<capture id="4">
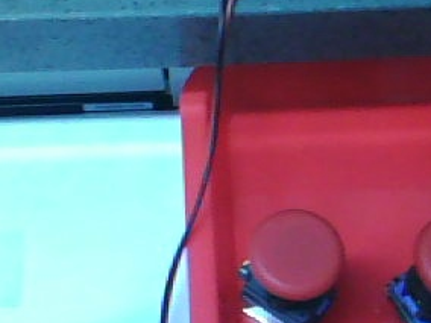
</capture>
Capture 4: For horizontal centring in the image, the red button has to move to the left.
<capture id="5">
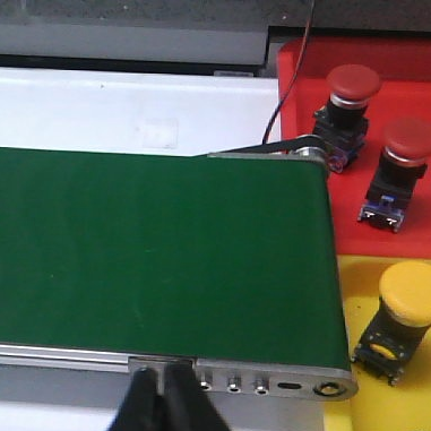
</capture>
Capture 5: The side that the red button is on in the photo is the right.
